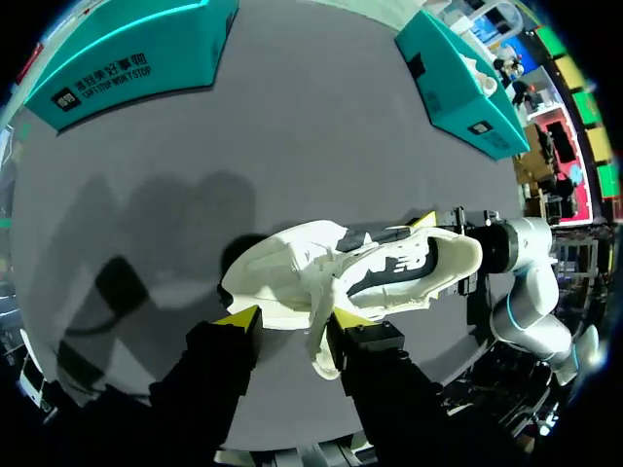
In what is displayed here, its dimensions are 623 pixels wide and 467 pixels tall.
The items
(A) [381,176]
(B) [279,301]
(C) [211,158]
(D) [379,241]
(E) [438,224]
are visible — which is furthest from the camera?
(A) [381,176]

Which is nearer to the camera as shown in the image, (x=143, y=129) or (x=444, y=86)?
(x=143, y=129)

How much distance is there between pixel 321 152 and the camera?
253mm

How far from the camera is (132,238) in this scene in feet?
0.62

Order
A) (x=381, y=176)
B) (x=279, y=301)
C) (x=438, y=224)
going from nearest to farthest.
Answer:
(x=279, y=301)
(x=438, y=224)
(x=381, y=176)

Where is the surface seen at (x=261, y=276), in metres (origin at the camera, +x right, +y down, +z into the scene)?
(-0.039, 0.039, 0.179)

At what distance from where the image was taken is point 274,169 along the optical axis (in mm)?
238

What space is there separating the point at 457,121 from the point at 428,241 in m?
0.27

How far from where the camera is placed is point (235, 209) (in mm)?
225

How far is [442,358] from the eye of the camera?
0.31 m

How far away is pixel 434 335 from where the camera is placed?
0.985 feet

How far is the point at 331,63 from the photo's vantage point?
26.3 centimetres

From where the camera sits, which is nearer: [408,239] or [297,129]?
[408,239]

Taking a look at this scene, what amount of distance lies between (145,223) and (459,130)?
57.7 cm

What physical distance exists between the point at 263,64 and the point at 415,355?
1.818 feet

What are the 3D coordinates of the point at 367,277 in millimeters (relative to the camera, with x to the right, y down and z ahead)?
(72, 51, 225)

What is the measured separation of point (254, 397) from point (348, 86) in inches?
19.59

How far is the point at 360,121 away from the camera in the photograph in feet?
0.89

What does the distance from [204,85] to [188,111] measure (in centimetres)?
4.8

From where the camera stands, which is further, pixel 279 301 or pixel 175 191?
pixel 175 191

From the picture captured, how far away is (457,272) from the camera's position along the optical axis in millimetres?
192

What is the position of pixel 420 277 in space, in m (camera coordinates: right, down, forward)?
(0.153, 0.060, 0.239)

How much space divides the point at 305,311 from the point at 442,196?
1.031 feet
